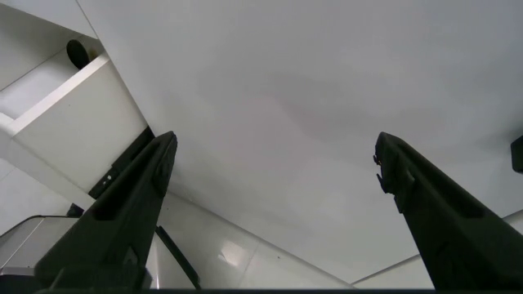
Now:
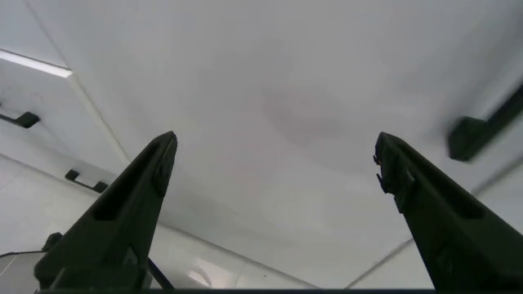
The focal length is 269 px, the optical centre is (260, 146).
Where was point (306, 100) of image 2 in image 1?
[350, 92]
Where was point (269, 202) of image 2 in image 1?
[293, 190]
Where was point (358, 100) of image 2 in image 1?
[411, 98]
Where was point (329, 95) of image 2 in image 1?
[378, 90]
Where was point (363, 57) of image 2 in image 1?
[427, 50]
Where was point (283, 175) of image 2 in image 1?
[312, 167]
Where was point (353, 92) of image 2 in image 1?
[407, 89]
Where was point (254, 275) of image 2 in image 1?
[268, 256]
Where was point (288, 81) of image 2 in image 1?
[334, 70]
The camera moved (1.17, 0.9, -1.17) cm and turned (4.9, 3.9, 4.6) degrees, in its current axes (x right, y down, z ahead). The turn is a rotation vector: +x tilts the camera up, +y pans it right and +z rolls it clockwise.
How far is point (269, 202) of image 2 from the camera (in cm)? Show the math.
Same point in image 1: (293, 190)
Lens distortion: small
With the camera's turn undone = (293, 190) rotated by (-4.9, -3.9, -4.6) degrees = (279, 212)
Disparity in x = 279 − 269 = 10 px
Pixels from centre = 279 − 260 = 19 px
Depth = (focal length × move right − pixels from centre × move ahead) / disparity = (269 × 1.17 − 19 × (-1.17)) / 10 = (314.73 − (-22.23)) / 10 = 336.96 / 10 = 33.7 cm
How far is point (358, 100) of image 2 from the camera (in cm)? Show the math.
Same point in image 1: (411, 98)
Lens distortion: small
With the camera's turn undone = (411, 98) rotated by (-4.9, -3.9, -4.6) degrees = (383, 112)
Disparity in x = 383 − 358 = 25 px
Pixels from centre = 383 − 260 = 123 px
Depth = (focal length × move right − pixels from centre × move ahead) / disparity = (269 × 1.17 − 123 × (-1.17)) / 25 = (314.73 − (-143.91)) / 25 = 458.64 / 25 = 18.3 cm
